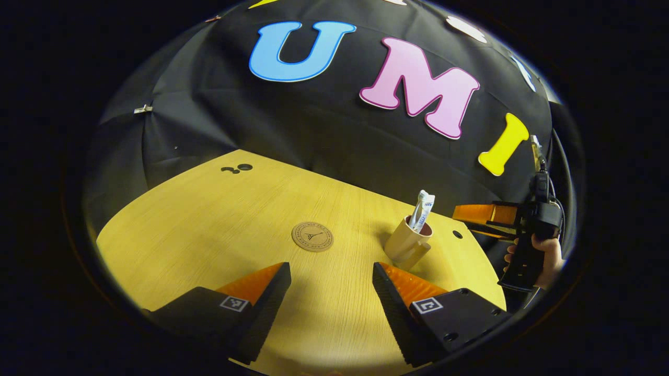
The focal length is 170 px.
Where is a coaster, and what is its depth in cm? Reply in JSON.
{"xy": [313, 237], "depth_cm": 32.4}
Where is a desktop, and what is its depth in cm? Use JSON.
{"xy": [208, 220], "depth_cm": 25.9}
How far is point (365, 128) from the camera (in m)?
0.47
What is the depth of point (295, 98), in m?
0.43
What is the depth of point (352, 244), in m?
0.34
